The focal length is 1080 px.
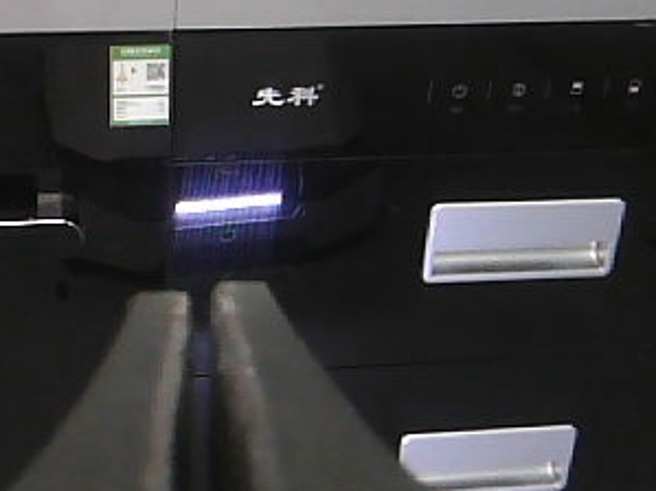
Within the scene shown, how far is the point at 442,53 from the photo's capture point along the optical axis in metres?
0.825

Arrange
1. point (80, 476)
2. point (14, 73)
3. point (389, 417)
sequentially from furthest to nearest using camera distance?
point (389, 417), point (14, 73), point (80, 476)

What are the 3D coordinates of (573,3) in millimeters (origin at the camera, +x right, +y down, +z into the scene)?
(183, -181, 824)

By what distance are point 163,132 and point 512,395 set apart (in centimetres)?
41.7

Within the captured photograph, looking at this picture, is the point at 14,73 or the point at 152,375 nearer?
the point at 152,375

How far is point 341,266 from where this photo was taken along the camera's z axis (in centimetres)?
90.9

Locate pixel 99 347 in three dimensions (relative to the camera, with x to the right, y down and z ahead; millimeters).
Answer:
(-186, 84, 893)

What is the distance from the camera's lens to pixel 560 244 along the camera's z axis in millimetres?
947

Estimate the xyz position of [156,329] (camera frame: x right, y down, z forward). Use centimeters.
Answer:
(-1.6, 0.8, 10.4)

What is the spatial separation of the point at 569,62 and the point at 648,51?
0.203 feet

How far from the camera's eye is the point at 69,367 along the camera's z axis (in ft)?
2.943

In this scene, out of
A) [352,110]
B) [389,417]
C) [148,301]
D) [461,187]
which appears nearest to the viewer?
[148,301]

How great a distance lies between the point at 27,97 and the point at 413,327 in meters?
0.389

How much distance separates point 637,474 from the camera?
111.4 centimetres

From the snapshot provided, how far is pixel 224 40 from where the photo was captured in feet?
2.552

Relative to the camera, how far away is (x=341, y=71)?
2.669 feet

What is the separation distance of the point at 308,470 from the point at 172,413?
1.4 cm

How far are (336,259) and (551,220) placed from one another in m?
0.181

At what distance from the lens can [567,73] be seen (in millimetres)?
859

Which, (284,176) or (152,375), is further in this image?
(284,176)

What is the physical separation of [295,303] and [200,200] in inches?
5.15

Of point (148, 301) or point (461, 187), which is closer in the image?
point (148, 301)

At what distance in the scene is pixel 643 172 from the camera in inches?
36.43
